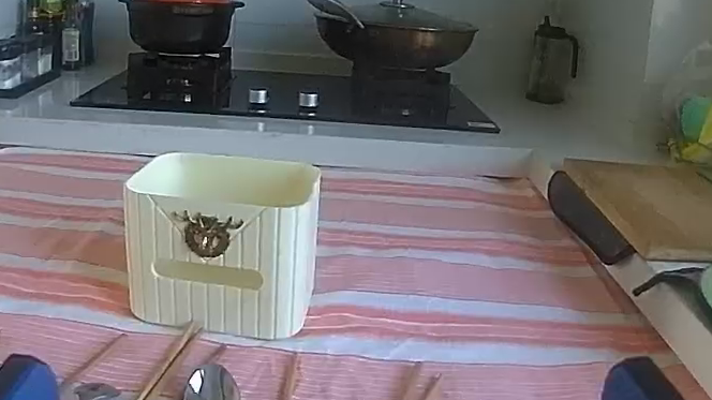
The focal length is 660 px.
Input: Do you know how wide the cream utensil box @ 217,232 is (m)? Tell me briefly.
Output: I'd say 0.162 m.
Input: how far away is the cream utensil box @ 217,232 from the camera in this shot
In m, please. Tell me briefly.
Output: The depth is 0.532 m.
